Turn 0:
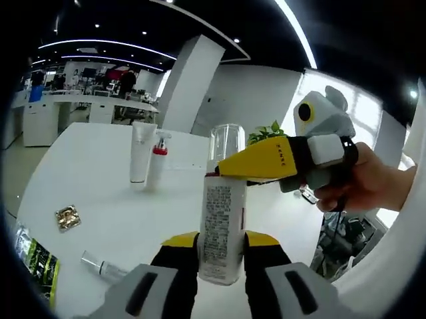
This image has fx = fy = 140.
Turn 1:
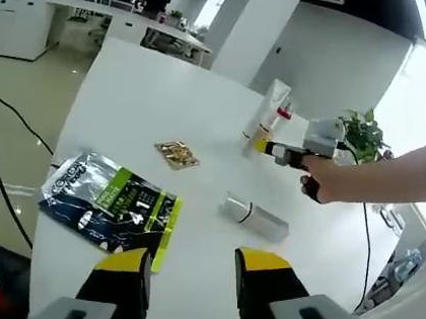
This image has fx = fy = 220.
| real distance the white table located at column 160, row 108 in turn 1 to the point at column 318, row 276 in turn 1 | 47.3 centimetres |
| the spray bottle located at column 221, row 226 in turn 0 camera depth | 9.5 centimetres |
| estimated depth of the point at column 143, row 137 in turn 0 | 28.1 centimetres |
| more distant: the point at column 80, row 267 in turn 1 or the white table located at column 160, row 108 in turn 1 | the white table located at column 160, row 108 in turn 1 |
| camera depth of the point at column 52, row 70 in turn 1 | 166.8 centimetres |
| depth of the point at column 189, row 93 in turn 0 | 244.4 centimetres |
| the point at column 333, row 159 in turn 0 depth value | 8.7 centimetres |
